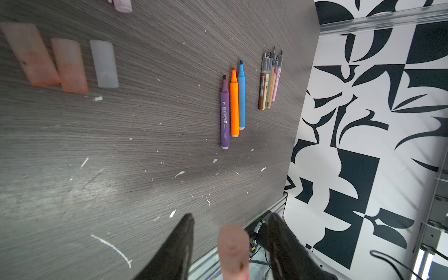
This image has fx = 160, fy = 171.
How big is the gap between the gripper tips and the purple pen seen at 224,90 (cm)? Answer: 20.8
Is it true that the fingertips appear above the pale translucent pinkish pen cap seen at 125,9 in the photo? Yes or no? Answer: no
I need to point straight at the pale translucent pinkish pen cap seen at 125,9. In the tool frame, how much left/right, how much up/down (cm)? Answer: left by 9.3, up by 11.8
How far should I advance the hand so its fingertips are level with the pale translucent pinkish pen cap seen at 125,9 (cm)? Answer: 11.3
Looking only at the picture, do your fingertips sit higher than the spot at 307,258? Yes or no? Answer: yes
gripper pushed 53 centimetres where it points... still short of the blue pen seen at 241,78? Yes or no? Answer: no
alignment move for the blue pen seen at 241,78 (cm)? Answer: right by 2.6, up by 4.3
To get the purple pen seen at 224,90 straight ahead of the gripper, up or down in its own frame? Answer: up
